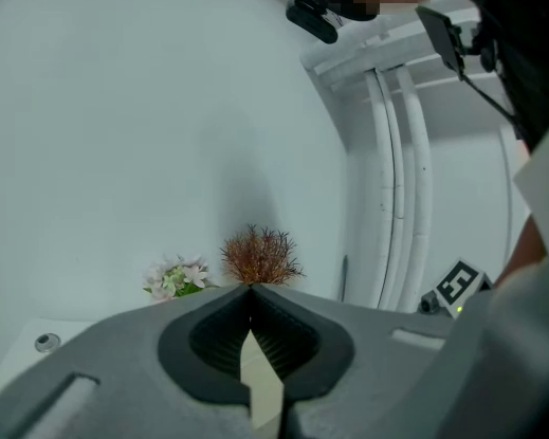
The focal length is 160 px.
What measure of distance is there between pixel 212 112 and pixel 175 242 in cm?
41.6

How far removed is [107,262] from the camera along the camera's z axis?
0.262m

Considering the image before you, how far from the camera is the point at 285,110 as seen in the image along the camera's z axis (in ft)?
2.088

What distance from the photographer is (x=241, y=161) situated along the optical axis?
508mm

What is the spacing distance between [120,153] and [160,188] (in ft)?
0.458

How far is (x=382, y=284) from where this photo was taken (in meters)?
0.763

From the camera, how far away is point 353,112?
3.359 feet

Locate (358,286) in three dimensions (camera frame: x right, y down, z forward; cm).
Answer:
(60.6, 48.0, 107.1)

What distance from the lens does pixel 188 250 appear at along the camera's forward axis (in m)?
0.409

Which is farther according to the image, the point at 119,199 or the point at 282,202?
the point at 282,202

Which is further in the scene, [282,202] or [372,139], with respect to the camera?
[372,139]

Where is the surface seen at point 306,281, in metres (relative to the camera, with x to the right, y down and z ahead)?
(0.171, 0.330, 0.824)

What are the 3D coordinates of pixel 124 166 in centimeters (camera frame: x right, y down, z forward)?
(-36.4, -12.7, 27.6)

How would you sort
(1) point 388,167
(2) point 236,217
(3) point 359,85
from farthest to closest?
1. (3) point 359,85
2. (1) point 388,167
3. (2) point 236,217

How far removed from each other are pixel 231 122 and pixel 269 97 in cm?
24.9

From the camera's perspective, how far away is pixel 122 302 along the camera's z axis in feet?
0.932

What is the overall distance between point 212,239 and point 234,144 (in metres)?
0.320

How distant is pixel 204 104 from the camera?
396 millimetres

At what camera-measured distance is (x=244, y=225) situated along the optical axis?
1.756 feet

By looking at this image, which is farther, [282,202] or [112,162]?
[282,202]

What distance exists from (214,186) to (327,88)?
1104 mm

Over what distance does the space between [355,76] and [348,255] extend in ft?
4.017

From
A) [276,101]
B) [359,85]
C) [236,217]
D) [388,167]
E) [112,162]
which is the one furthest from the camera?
[359,85]
